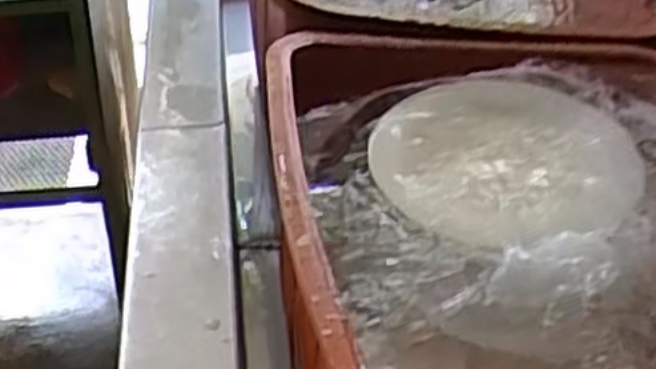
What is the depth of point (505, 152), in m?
0.879
